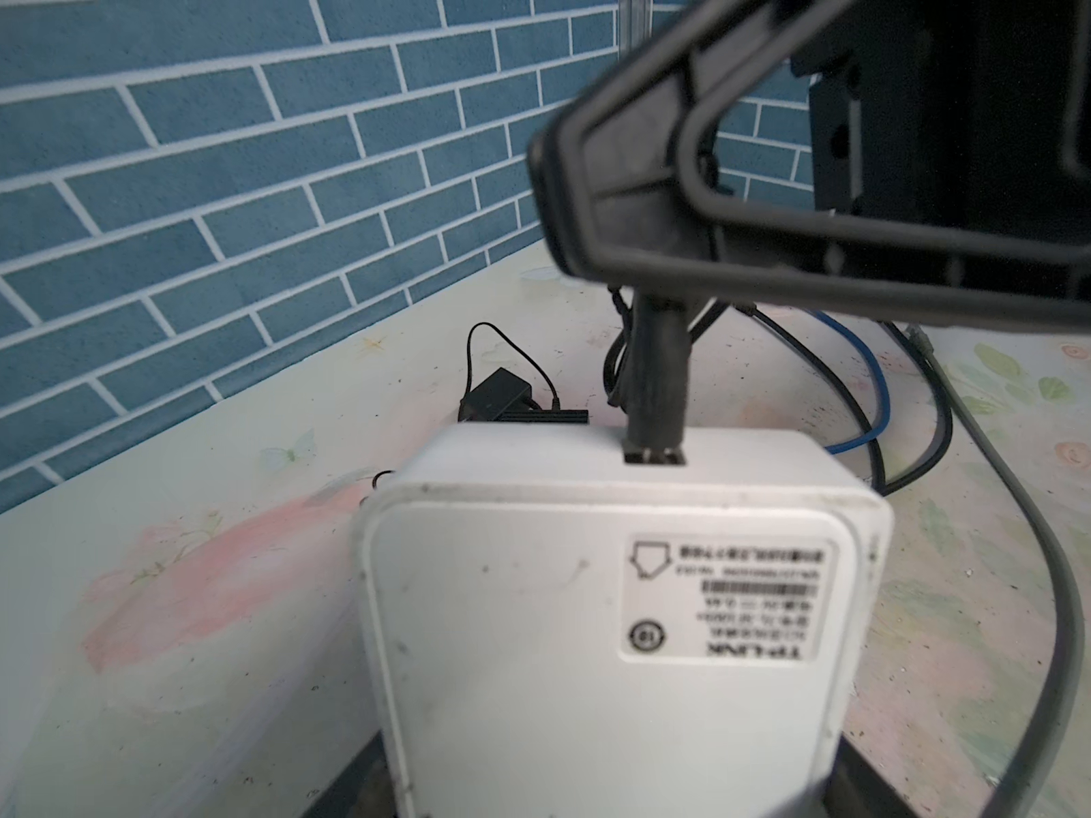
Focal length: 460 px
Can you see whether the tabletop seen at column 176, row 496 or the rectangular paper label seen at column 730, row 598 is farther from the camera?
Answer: The tabletop, by depth.
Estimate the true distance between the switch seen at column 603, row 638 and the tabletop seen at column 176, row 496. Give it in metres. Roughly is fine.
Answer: Roughly 0.43 m in a straight line.
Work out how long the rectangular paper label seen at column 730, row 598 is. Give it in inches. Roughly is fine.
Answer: It's 1 in long.
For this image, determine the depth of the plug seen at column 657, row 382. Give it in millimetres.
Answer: The depth is 57 mm.
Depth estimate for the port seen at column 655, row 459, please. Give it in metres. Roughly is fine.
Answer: About 0.06 m.
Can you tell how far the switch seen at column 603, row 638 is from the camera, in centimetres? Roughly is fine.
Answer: Roughly 6 cm from the viewpoint.
